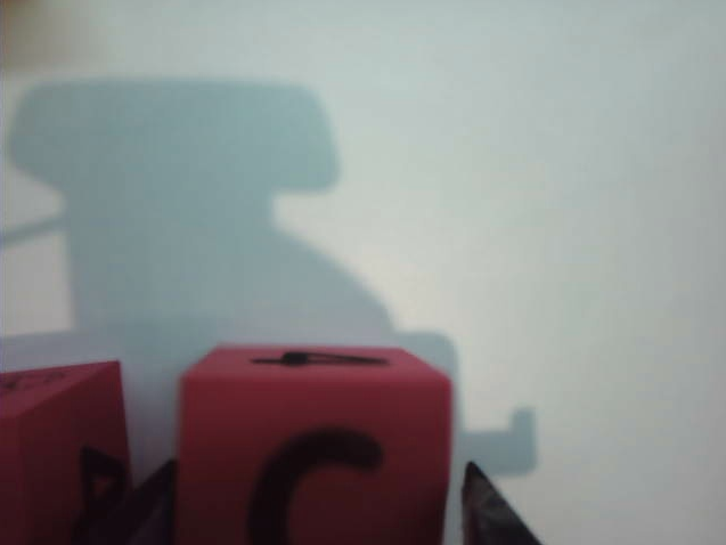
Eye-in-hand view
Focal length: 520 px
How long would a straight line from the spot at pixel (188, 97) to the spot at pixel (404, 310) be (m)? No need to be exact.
0.08
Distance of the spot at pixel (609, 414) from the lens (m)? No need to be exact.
0.16
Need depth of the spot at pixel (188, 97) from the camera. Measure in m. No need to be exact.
0.14
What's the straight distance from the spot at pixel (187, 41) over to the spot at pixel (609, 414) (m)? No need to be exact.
0.16
